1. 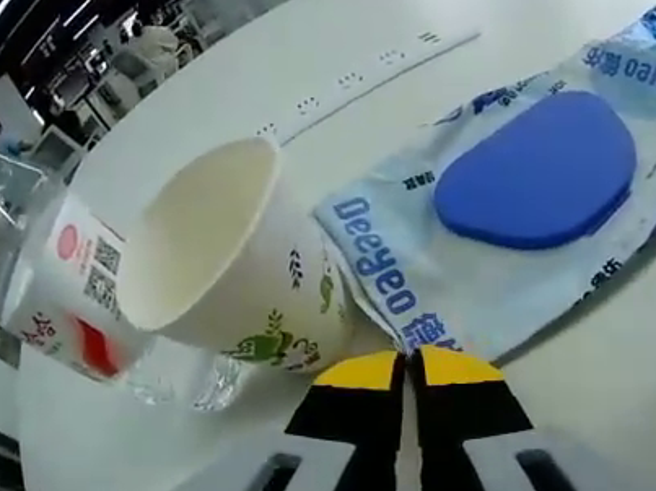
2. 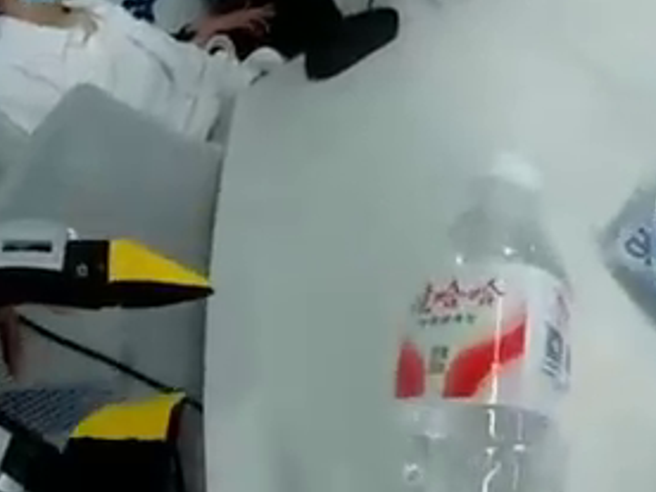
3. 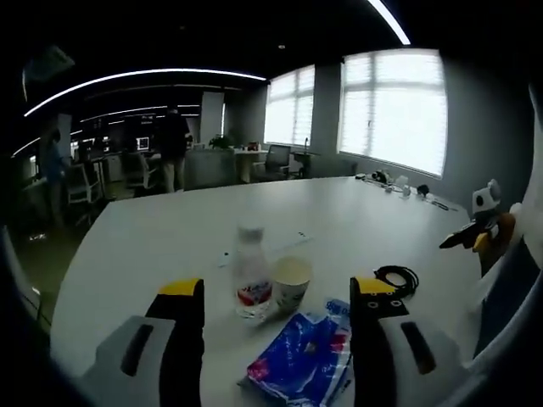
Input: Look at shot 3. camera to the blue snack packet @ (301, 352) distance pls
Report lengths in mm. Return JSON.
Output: {"value_mm": 161}
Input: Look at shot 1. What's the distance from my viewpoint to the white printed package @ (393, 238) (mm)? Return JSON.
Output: {"value_mm": 144}
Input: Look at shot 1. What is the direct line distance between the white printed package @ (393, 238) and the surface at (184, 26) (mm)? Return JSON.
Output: {"value_mm": 3113}
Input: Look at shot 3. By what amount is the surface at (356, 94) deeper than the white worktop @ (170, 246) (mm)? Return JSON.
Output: {"value_mm": 1833}
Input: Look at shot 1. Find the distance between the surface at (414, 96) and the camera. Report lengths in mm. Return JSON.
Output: {"value_mm": 217}
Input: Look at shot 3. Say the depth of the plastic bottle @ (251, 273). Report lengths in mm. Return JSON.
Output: {"value_mm": 192}
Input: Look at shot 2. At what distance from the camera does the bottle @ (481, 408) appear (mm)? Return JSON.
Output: {"value_mm": 127}
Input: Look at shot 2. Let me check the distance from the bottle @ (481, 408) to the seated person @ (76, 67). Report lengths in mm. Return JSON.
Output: {"value_mm": 742}
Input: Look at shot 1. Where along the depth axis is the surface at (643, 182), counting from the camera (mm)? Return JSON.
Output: {"value_mm": 99}
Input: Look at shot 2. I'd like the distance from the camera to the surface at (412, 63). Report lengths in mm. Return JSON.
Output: {"value_mm": 378}
